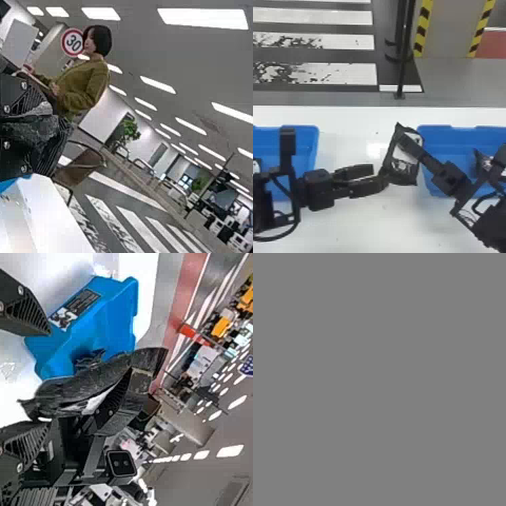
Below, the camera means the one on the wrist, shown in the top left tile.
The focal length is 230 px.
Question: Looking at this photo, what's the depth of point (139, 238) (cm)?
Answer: ~312.2 centimeters

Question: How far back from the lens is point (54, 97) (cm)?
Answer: ~141.2 centimeters

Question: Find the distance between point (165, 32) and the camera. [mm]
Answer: ~3506 millimeters

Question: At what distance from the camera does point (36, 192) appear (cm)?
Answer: ~57.7 centimeters

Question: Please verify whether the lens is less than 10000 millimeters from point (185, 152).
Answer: yes

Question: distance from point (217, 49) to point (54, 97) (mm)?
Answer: ~2503 millimeters

